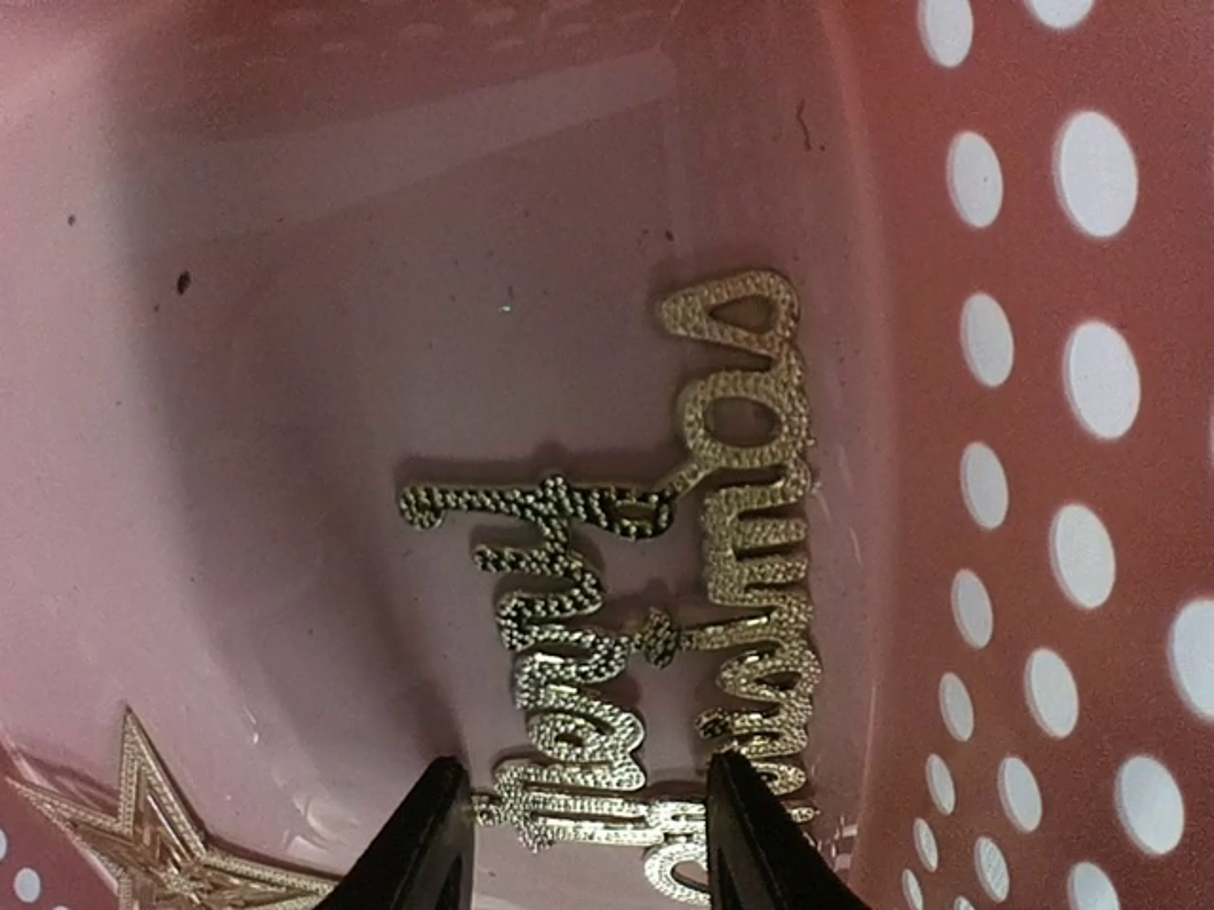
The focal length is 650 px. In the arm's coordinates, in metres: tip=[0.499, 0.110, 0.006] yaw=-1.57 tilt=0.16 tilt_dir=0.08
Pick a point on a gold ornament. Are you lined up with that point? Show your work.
Gold ornament: pixel (154, 848)
Going straight down, the gripper lands at: (589, 785)
Error right in the picture ≈ -0.097 m
Error up in the picture ≈ -0.034 m
Picture right, in the arm's axes = (cos(yaw), sin(yaw)) = (cos(-1.57), sin(-1.57)) = (0.001, -1.000)
Picture up, in the arm's axes = (-sin(yaw), cos(yaw)) = (1.000, 0.001)
Move = error right × picture right + error up × picture up = -0.097 × (0.001, -1.000) + (-0.034) × (1.000, 0.001) = (-0.034, 0.097) m
Goal = tip + move = (0.499, 0.110) + (-0.034, 0.097) = (0.465, 0.207) m
Length of the move = √((-0.034)² + 0.097²) = 0.103 m
Lined up (within 0.02 m)? 0.103 ≥ 0.02, so no
